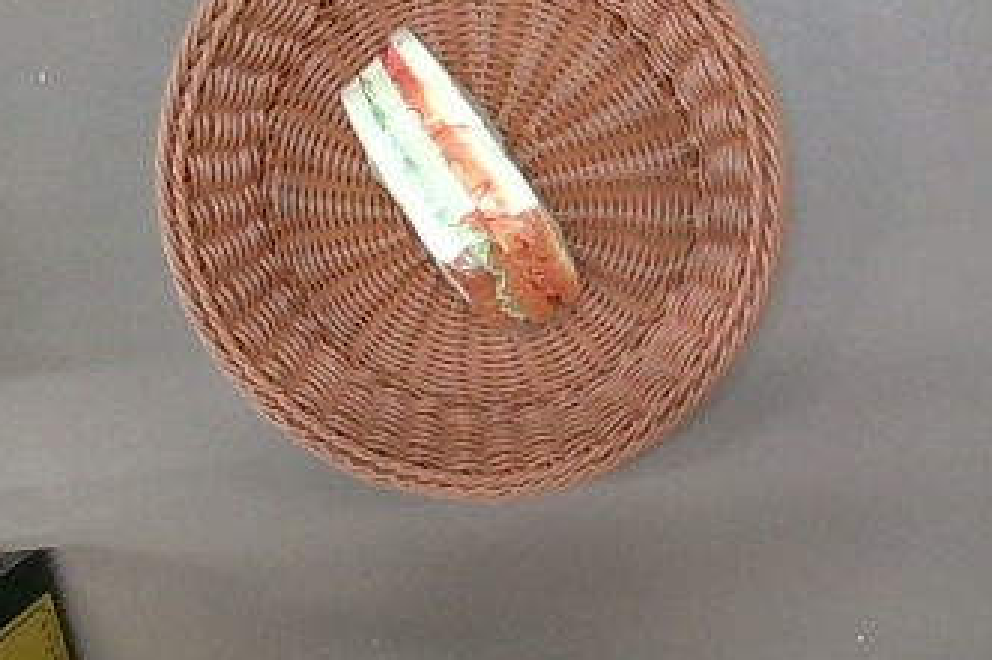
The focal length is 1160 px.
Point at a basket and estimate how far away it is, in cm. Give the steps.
Pixel: (611, 67)
Opposite edges: (159, 179), (781, 179)
Apparent size = 781 − 159 = 622 px
True size ≈ 29.0 cm
Depth = focal length × true size ÷ apparent size = 1160 × 29.0 ÷ 622 = 54.1 cm
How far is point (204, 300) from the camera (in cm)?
55.3
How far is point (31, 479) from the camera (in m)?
0.641
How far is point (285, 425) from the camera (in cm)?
56.7
